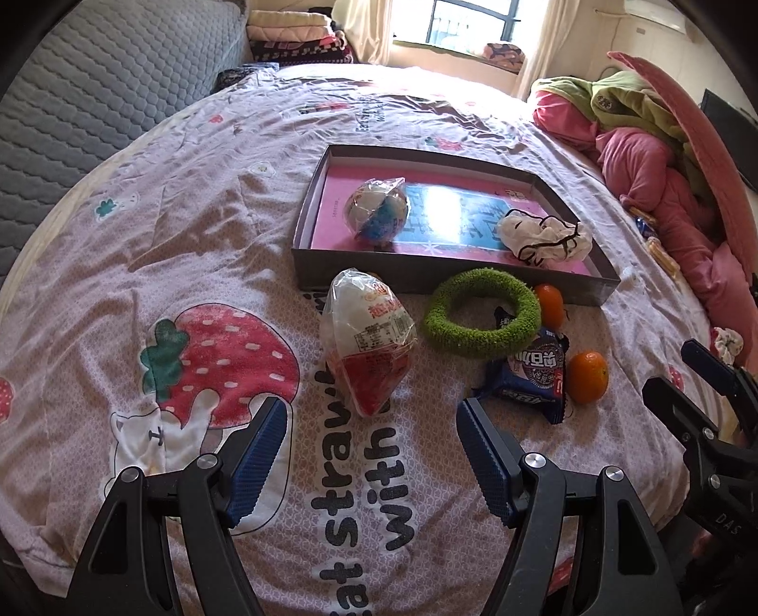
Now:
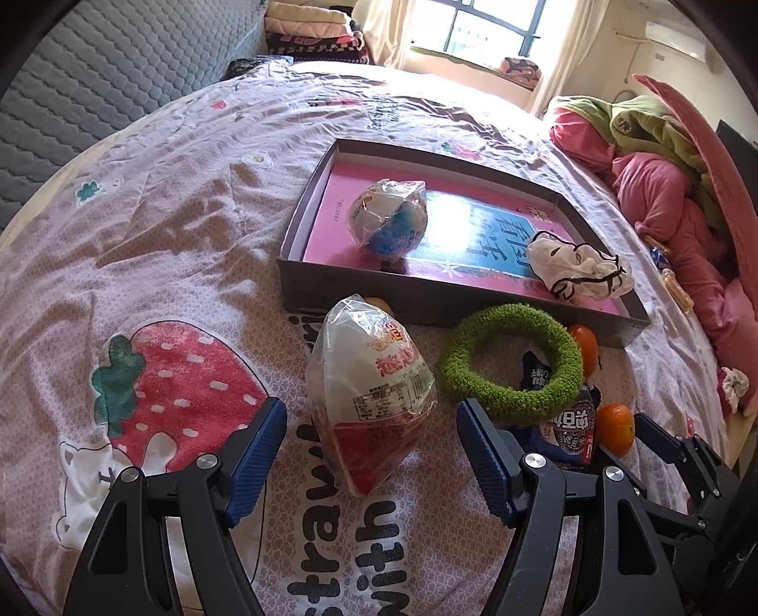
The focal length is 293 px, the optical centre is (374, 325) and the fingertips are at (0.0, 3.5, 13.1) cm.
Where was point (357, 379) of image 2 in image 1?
[356, 322]
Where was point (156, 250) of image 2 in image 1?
[182, 253]
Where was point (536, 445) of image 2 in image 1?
[507, 380]
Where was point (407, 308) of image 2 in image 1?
[396, 280]
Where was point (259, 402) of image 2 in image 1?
[284, 356]
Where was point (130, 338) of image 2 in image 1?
[174, 320]
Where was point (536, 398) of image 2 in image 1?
[496, 335]
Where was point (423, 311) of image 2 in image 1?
[409, 281]
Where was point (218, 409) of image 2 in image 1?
[253, 364]
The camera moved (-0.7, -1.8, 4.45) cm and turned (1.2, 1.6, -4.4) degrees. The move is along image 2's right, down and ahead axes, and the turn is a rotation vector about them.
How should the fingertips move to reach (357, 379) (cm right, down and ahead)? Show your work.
In image 1: (356, 322)
Lens distortion: small
Corrected for the turn = (356, 322) rotated by (-1.2, -1.6, 4.4) degrees = (348, 326)
Disparity in y = 326 − 379 = -53 px
Pixels from centre = 326 − 325 = 1 px
Depth = (focal length × move down − pixels from centre × move ahead) ÷ disparity = (293 × (-1.8) − 1 × 4.45) ÷ (-53) = (-527.4 − 4.45) ÷ (-53) = -531.85 ÷ (-53) = 10.0 cm
Right of the camera = (x − centre x) × depth ÷ focal length = (357 − 374) × 10.0 ÷ 293 = -0.6 cm
Down from the camera = (y − centre y) × depth ÷ focal length = (379 − 325) × 10.0 ÷ 293 = 1.8 cm
From the fingertips = (right, down, depth) − fingertips = (-0.6, 1.8, 10.0) − (0.0, 3.5, 13.1) = (-0.6, -1.7, -3.1) cm
Would closing now pinch that exact spot? no
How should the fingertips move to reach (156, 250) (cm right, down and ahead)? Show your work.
In image 1: (182, 253)
Lens distortion: too large to triangulate
Estimated depth ≈ 18.2 cm
Right of the camera ≈ -17.5 cm
Down from the camera ≈ -6.0 cm
From the fingertips = (right, down, depth) − fingertips = (-17.5, -6.0, 18.2) − (0.0, 3.5, 13.1) = (-17.5, -9.5, 5.1) cm
Would closing now pinch that exact spot? no
